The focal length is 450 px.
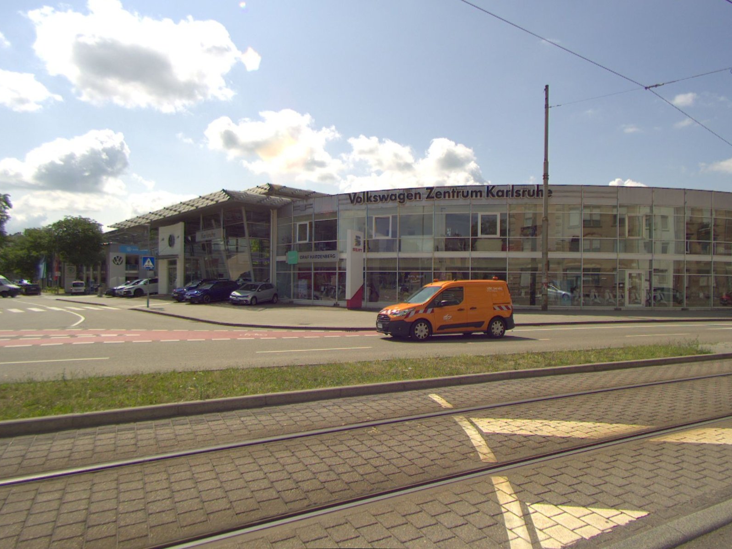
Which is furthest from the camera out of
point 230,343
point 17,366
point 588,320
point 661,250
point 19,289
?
point 19,289

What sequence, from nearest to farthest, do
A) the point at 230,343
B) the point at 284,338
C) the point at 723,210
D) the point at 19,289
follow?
the point at 230,343, the point at 284,338, the point at 723,210, the point at 19,289

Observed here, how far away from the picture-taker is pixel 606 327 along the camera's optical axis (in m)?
16.8

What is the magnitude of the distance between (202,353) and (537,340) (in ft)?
28.7

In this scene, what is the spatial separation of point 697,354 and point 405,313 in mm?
6952

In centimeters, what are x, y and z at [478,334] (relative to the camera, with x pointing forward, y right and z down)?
(1454, 360, 184)

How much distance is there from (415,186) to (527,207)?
6816mm

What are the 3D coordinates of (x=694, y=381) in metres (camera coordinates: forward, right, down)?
(7.09, 5.09, 1.59)

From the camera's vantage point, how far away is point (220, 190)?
98.1 ft

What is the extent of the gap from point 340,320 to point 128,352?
10413mm

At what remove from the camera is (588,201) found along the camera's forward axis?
2787 cm

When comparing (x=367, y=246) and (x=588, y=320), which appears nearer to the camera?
(x=588, y=320)

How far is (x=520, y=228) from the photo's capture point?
3018cm

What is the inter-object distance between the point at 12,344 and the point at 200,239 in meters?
29.4

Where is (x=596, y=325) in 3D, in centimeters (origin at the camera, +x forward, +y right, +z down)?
(1776, 896, 189)

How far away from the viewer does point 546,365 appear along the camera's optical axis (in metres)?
7.72

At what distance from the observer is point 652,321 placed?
64.3 ft

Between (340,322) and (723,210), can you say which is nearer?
(340,322)

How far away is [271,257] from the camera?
114 ft

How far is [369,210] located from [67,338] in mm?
21169

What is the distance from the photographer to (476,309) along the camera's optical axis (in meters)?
13.9

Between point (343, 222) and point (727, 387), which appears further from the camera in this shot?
point (343, 222)

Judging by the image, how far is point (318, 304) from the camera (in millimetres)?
27462
